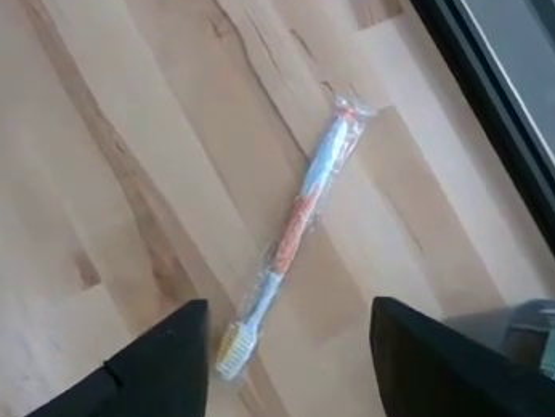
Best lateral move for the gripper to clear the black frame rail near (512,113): left.
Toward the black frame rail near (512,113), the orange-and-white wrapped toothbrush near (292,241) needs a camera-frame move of 15.2 centimeters right, 8.6 centimeters up and 4.0 centimeters forward.
